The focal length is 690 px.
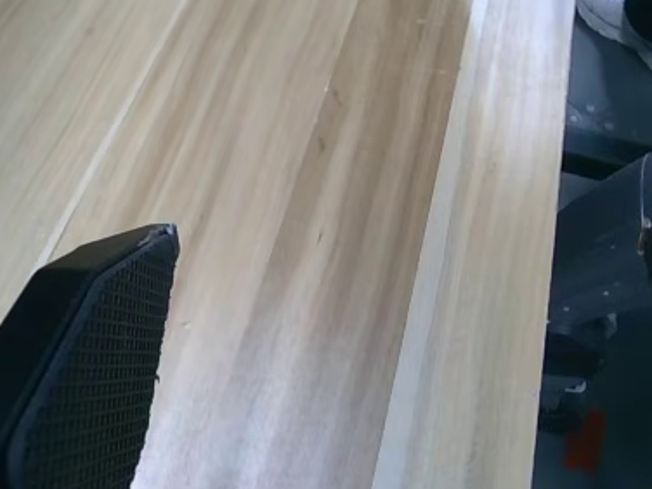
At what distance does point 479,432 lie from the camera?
0.244 metres

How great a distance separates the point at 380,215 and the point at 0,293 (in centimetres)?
14.2

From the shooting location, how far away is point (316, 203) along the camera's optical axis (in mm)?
274

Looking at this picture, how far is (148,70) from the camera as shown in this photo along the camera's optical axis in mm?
293

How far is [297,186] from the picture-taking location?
27.7 cm

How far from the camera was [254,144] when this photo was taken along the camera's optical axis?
11.11 inches

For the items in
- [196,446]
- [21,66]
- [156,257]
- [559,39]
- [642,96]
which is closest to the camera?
[156,257]

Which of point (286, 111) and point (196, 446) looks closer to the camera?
point (196, 446)

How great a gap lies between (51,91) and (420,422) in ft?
0.648

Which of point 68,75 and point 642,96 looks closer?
point 68,75

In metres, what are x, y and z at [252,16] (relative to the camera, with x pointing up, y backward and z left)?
(0.106, -0.311, 0.034)

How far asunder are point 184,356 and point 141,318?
16.1 cm

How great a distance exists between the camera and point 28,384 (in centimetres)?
6.4

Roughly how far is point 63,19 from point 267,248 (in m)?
0.142

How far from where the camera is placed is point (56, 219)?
0.261 m

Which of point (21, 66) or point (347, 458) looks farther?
point (21, 66)

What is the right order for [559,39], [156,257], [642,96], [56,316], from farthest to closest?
[642,96] > [559,39] > [156,257] > [56,316]

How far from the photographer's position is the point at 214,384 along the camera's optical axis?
242mm

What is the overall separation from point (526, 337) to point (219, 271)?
11.8 centimetres

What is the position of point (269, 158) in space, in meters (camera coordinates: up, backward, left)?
(0.035, -0.281, 0.023)

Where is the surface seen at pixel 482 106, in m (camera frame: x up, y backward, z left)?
(0.062, -0.303, -0.071)

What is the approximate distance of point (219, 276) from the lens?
0.258 metres

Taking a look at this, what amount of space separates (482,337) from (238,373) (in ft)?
0.298
